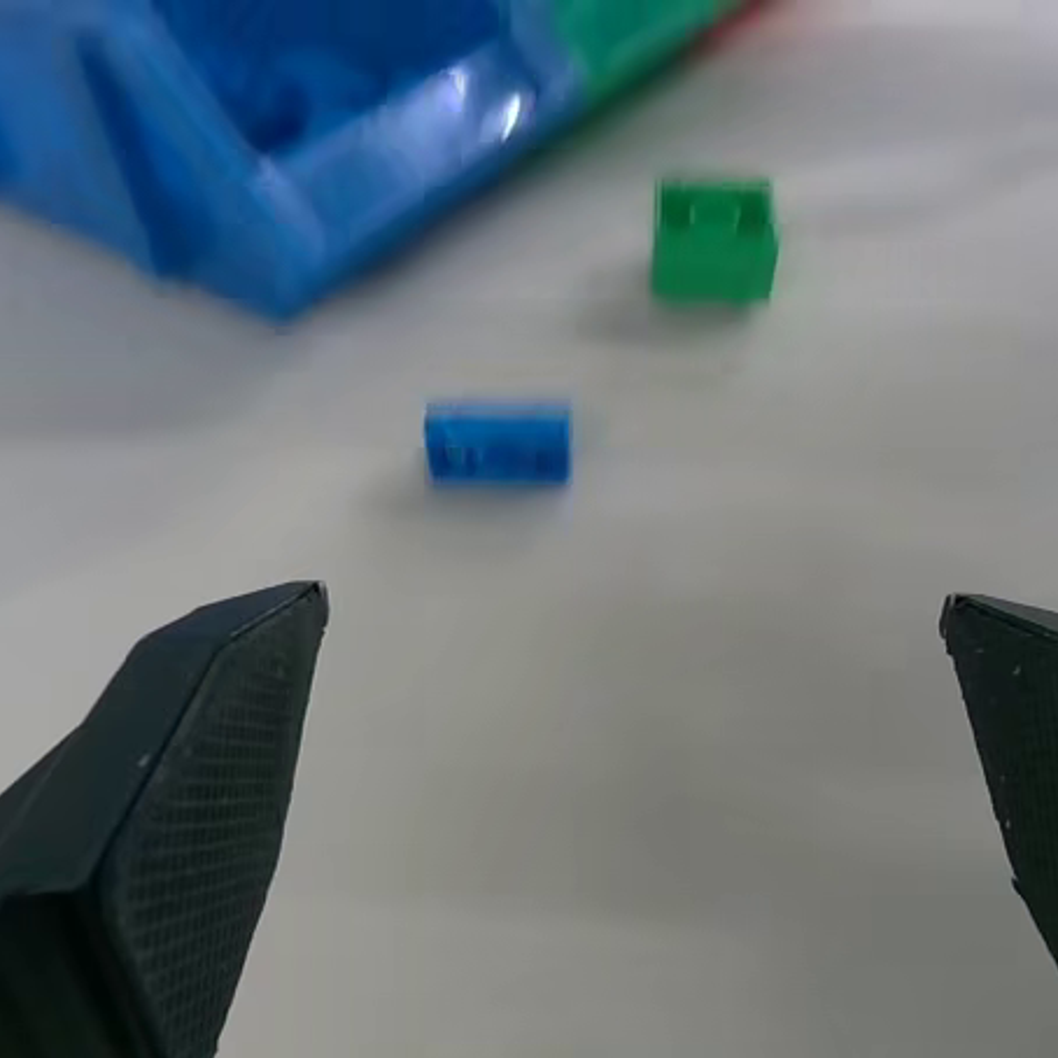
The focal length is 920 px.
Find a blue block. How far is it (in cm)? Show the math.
Position in the image: (495, 443)
Opposite edges: (425, 443), (569, 443)
Span in the image = 569 − 425 = 144 px
Physical span ≈ 3.2 cm
Distance from the camera = focal length × physical span / span in the image = 920 × 3.2 / 144 = 20.4 cm
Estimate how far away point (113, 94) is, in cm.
22.9
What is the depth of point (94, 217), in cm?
27.4
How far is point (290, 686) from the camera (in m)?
0.09
